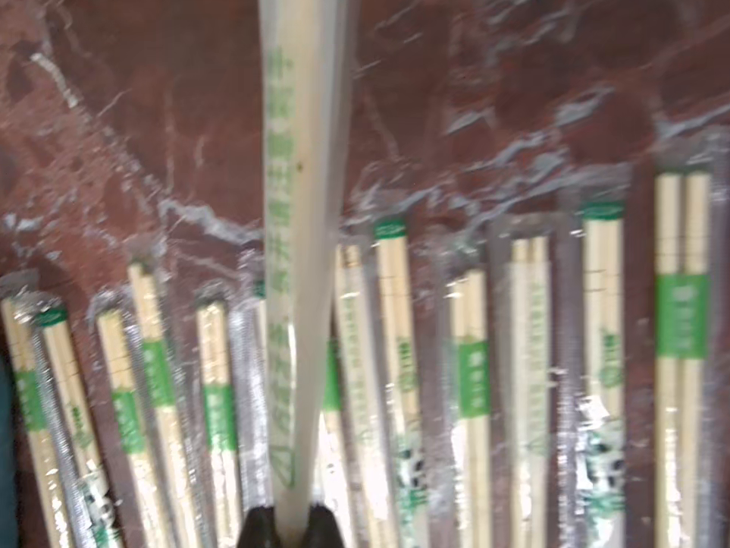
- distance camera the point at (257, 451)
Answer in cm.
- 21.7 cm.
- Would you say the point at (120, 521) sits under 43 cm away from the camera? Yes or no?
- Yes.
- Distance of the point at (114, 477) from the lens in cm?
- 22.8 cm.
